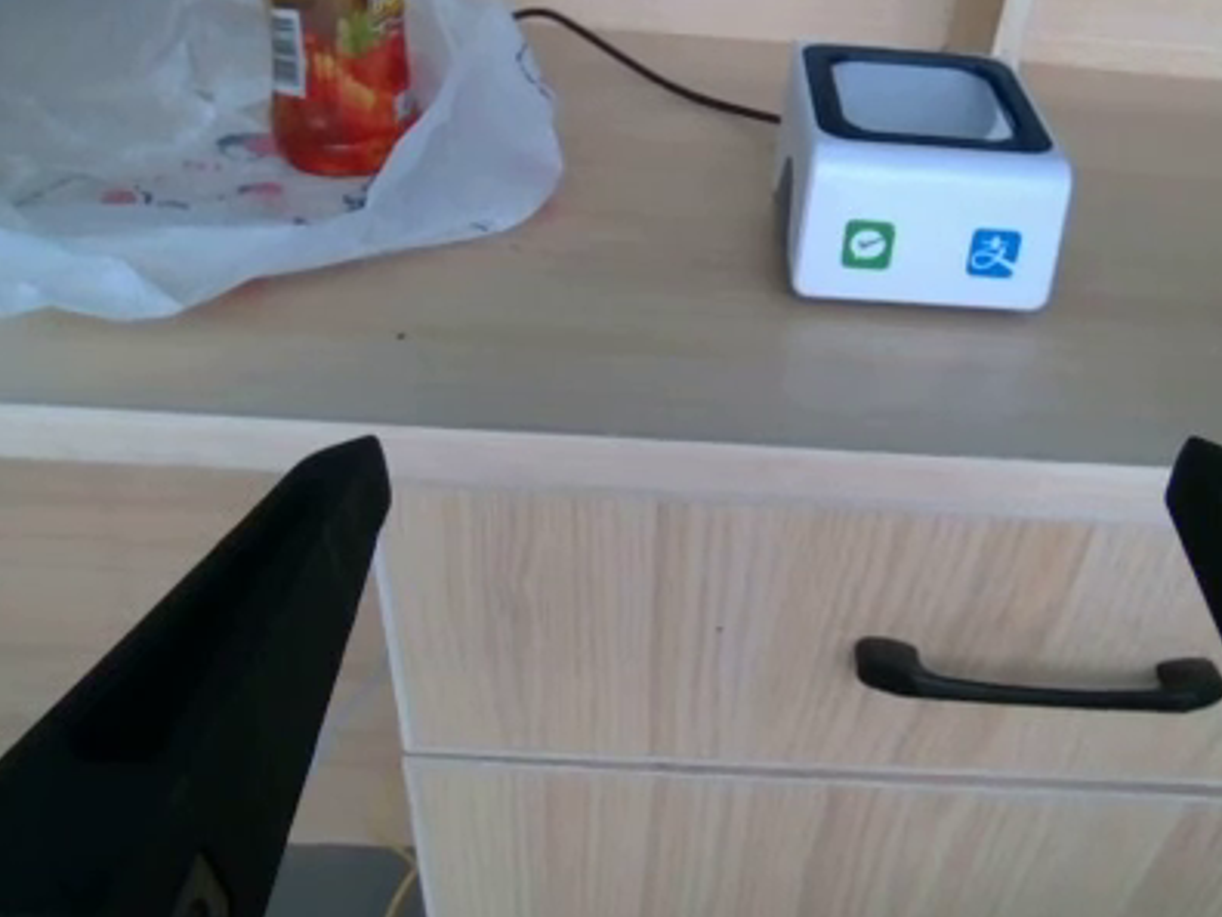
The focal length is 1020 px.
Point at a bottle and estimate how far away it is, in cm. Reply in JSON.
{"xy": [347, 109], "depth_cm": 43.1}
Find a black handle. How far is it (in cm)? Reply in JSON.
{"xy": [1189, 690], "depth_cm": 36.0}
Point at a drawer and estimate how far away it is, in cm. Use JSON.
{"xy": [627, 628], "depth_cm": 35.4}
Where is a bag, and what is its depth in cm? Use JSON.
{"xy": [4, 152], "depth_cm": 41.9}
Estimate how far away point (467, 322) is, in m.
0.35
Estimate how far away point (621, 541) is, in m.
0.33
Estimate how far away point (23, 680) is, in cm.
107.6
